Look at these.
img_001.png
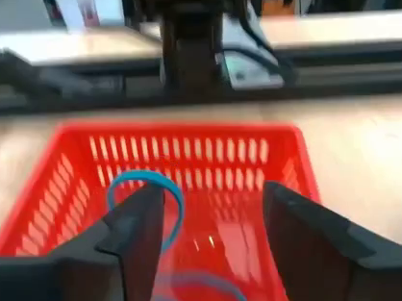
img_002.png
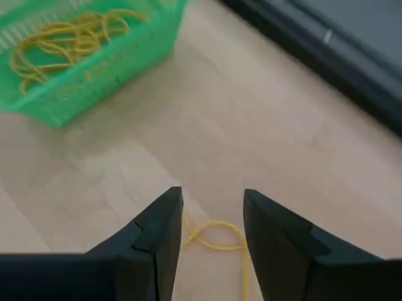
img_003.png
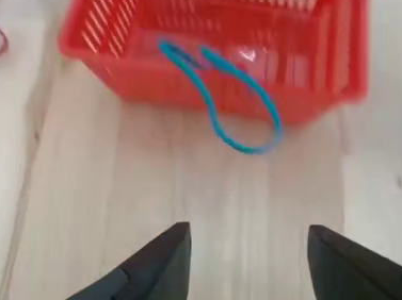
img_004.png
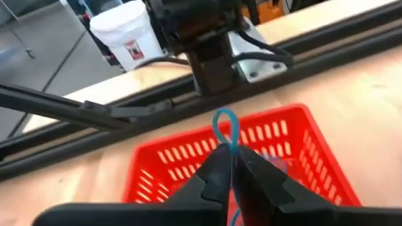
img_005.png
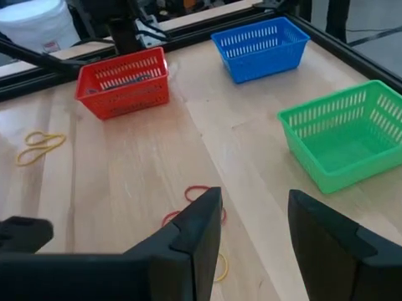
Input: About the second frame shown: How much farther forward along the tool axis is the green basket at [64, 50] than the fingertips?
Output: 15.0 cm
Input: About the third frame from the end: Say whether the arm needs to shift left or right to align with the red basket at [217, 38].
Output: left
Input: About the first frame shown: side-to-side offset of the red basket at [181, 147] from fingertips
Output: left by 1.4 cm
